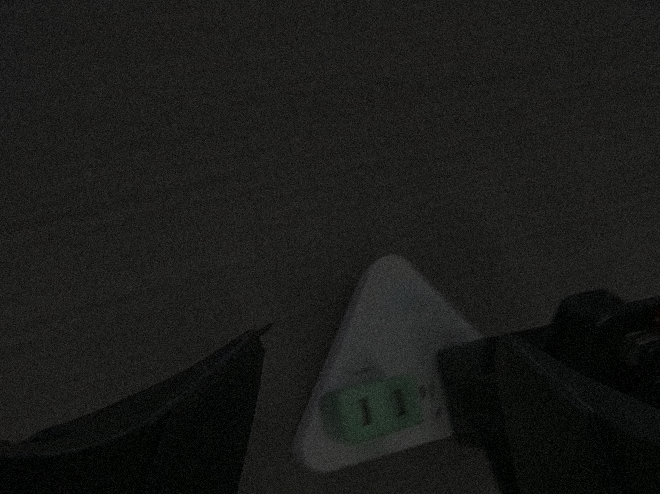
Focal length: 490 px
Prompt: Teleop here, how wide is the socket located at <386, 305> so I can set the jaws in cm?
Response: About 7.5 cm

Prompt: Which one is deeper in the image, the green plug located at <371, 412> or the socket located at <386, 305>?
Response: The socket

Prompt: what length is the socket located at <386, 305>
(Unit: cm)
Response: About 11.3 cm

